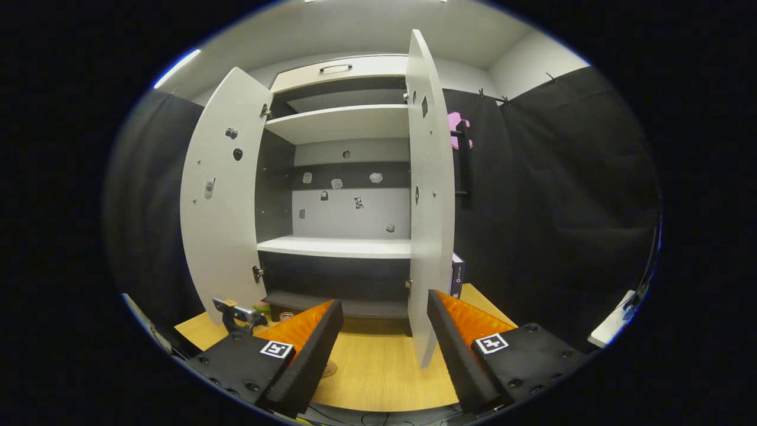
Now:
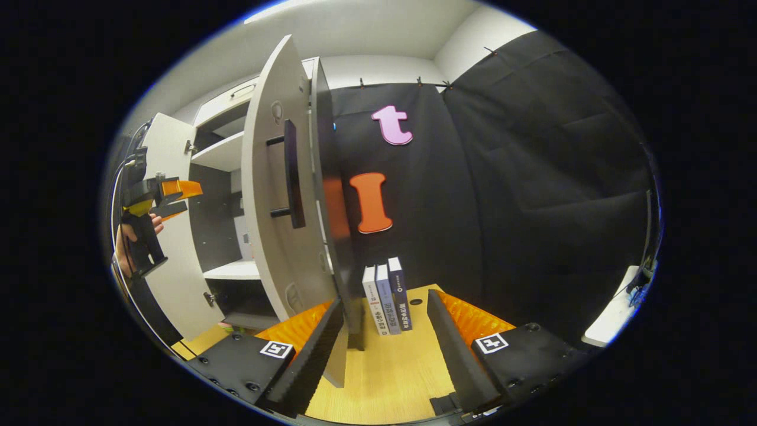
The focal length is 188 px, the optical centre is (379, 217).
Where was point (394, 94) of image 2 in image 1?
[458, 101]
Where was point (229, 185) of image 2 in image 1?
[292, 158]
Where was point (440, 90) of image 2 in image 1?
[498, 104]
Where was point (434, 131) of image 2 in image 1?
[492, 142]
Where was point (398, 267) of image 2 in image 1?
[459, 260]
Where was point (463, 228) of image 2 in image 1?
[503, 235]
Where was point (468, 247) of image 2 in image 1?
[504, 252]
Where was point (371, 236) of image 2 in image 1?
hidden
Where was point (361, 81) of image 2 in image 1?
hidden
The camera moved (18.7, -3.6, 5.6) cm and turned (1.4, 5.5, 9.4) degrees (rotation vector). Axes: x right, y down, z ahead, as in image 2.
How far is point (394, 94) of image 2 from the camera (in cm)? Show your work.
Same point in image 1: (458, 101)
Lens distortion: too large to triangulate
Depth by eye ≈ 89.5 cm
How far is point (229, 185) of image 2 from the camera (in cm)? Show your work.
Same point in image 1: (292, 158)
Lens distortion: too large to triangulate
Depth by eye ≈ 63.4 cm
